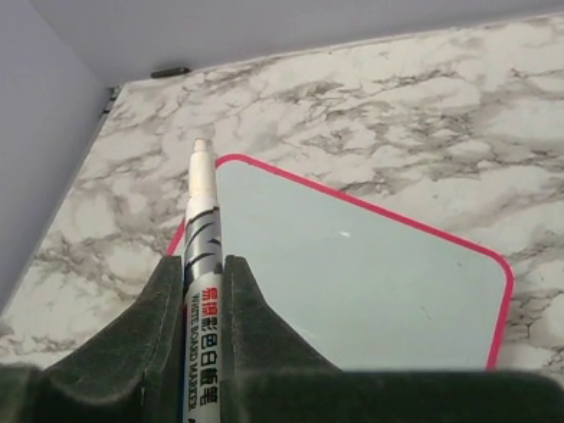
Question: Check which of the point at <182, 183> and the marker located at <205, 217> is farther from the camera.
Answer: the point at <182, 183>

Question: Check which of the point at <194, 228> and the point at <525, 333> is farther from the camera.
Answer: the point at <525, 333>

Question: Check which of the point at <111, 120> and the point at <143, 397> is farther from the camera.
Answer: the point at <111, 120>

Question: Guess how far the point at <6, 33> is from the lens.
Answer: approximately 33.4 in

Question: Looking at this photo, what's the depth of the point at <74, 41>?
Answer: approximately 37.3 in

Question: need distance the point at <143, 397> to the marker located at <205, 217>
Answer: approximately 3.2 in

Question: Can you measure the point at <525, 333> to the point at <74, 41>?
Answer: approximately 32.6 in

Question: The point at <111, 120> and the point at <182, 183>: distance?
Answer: approximately 10.2 in

